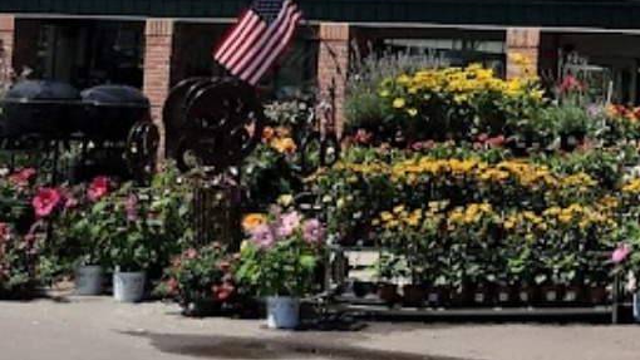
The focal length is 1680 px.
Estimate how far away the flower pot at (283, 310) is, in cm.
1304.7
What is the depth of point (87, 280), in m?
14.695
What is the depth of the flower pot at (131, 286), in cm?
1429.7
